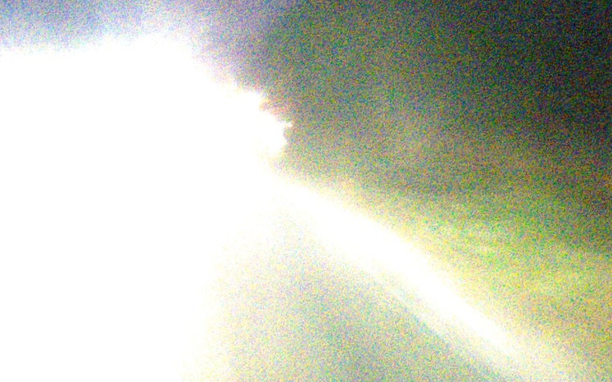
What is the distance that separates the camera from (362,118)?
3692 cm

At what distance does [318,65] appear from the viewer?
3649 cm

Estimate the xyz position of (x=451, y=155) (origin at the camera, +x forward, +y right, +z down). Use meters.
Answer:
(28.39, 3.67, -0.87)

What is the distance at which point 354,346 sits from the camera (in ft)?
24.3

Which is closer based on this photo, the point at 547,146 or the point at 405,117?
the point at 547,146

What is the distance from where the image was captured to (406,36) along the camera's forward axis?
29059mm

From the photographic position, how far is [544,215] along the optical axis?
43.5 ft

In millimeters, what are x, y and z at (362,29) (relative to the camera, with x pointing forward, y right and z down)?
(29603, 1495, -4117)

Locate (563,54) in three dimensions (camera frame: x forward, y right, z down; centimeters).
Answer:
(2161, 496, -252)

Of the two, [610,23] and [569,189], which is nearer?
[569,189]

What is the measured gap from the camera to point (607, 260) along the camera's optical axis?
9553mm

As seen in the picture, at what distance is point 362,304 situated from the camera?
8.86 metres

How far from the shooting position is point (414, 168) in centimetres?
2399

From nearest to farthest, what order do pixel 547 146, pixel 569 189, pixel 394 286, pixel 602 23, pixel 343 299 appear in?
pixel 343 299 → pixel 394 286 → pixel 569 189 → pixel 602 23 → pixel 547 146

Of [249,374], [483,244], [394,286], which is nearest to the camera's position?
[249,374]

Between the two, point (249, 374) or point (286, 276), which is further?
point (286, 276)

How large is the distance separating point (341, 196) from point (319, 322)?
9.54 metres

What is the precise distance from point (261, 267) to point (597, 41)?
12202 millimetres

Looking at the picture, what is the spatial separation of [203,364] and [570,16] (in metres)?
14.5

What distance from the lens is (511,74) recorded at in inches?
1172

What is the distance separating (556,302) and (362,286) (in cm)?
213

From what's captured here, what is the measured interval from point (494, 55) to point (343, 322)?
23.0m

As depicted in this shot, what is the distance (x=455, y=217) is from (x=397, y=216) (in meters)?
0.89
